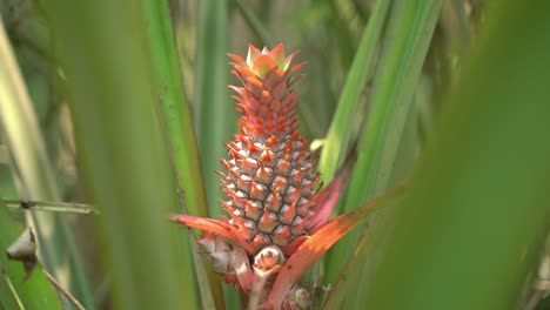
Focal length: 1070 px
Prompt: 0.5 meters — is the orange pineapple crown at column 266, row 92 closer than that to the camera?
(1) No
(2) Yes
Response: 1

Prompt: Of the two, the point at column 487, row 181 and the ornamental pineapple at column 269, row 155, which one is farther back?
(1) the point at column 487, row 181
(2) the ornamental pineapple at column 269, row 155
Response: 2

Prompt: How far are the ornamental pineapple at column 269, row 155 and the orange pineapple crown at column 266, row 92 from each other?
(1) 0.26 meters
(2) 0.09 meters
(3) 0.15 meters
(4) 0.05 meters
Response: 4

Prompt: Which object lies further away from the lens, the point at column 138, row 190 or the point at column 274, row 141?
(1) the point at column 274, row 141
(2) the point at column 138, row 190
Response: 1

